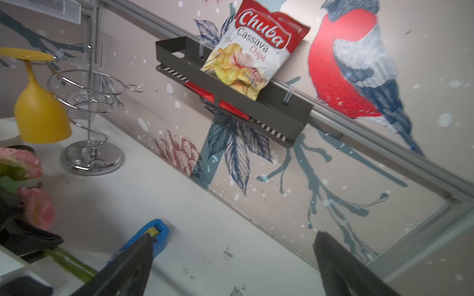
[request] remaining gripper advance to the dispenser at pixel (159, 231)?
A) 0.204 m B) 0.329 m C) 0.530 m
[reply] A)
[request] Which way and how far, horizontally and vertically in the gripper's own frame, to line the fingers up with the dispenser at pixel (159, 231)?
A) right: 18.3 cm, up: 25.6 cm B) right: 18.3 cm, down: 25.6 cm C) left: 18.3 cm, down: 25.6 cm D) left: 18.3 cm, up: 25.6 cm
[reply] C)
